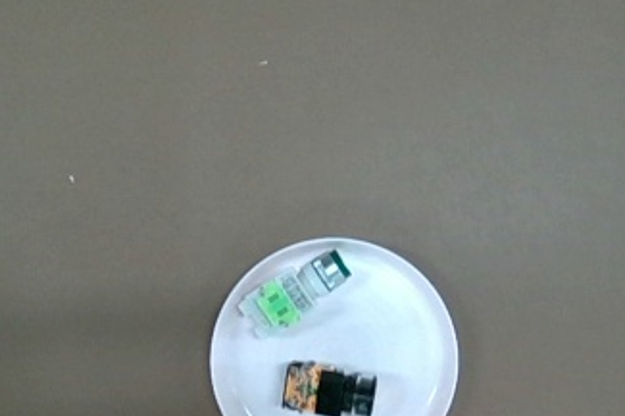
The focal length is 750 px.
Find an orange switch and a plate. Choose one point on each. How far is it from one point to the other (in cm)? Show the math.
Orange switch: at (331, 393), depth ≈ 54.4 cm
Plate: at (406, 415), depth ≈ 56.9 cm
Difference in the image plane ≈ 5.9 cm
Depth difference = 56.9 − 54.4 = 2.5 cm
Straight-line distance = √(difference in the image plane² + depth difference²) = √(5.9² + 2.5²) = 6.4 cm
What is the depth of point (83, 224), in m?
0.559
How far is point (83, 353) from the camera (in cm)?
56.8
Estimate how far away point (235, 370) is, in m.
0.564
